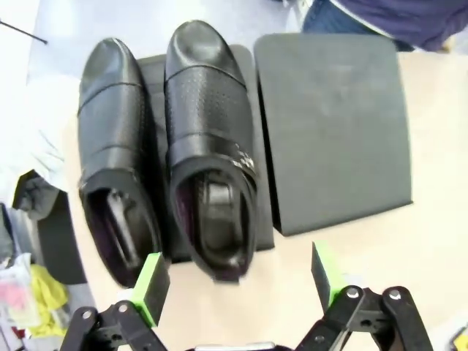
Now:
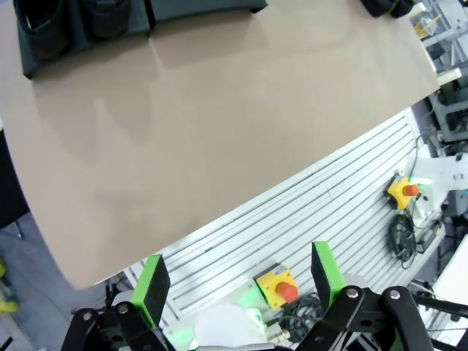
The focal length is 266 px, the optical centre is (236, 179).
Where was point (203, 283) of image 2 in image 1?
out of view
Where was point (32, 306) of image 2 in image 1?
hidden
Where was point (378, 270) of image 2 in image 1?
out of view
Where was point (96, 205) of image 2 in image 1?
out of view
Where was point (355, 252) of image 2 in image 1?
out of view
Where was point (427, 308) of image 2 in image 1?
out of view
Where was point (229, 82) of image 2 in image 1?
hidden
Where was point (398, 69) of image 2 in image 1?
out of view
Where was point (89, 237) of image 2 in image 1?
out of view
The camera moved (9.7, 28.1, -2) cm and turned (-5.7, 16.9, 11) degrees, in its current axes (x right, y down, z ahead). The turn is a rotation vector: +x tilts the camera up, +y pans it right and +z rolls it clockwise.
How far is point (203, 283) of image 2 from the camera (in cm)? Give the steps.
Same point in image 1: out of view, so can't triangulate
Depth by eye ≈ 55.9 cm
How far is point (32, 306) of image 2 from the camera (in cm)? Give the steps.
Same point in image 1: hidden, so can't triangulate
Depth by eye ≈ 98.8 cm
